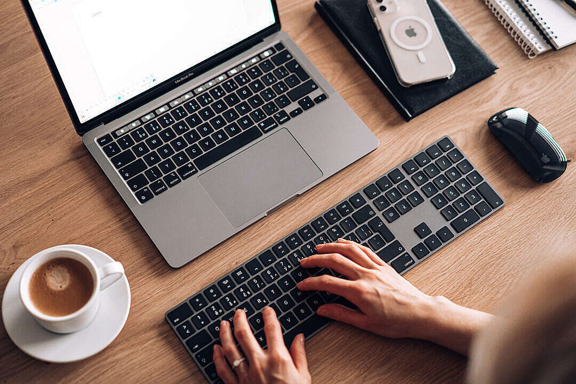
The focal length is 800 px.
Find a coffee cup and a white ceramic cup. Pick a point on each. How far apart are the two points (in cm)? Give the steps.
Coffee cup: pixel (68, 284), depth ~ 86.3 cm
White ceramic cup: pixel (87, 308), depth ~ 85.5 cm
Gap in the image plane ~ 3.4 cm
Depth gap = 86.3 - 85.5 = 0.8 cm
Straight-line distance = sqrt(gap in the image plane**2 + depth gap**2) = sqrt(3.4**2 + 0.8**2) = 3.5 cm
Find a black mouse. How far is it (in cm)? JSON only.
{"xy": [529, 144], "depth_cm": 101.6}
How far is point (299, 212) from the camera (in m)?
0.993
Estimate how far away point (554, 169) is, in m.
1.005
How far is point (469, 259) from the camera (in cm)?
97.7
